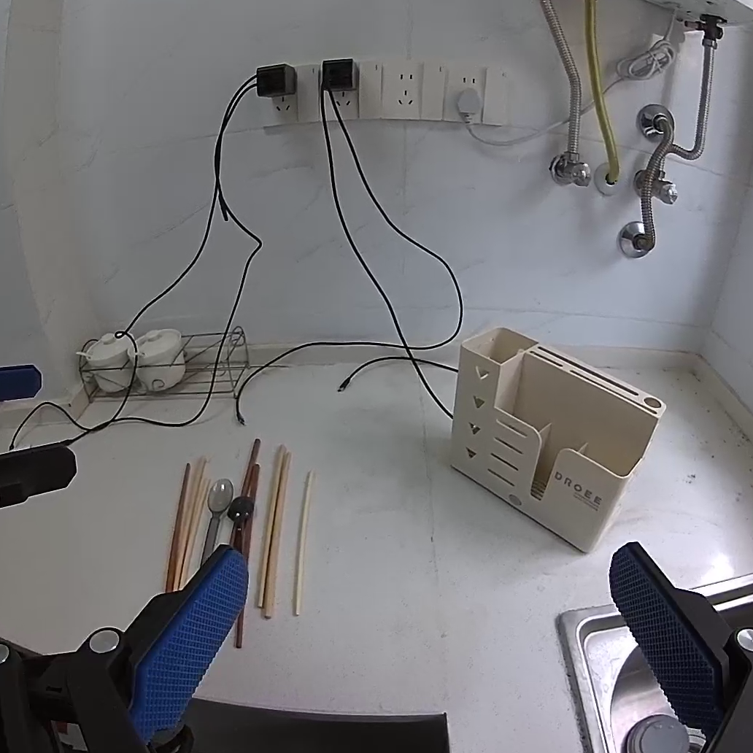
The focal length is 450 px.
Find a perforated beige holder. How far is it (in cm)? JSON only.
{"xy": [554, 435], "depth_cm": 47.4}
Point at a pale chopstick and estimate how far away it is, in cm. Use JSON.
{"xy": [299, 573], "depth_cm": 42.4}
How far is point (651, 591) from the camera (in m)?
0.09
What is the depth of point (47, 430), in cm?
57.4
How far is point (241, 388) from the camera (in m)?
0.69
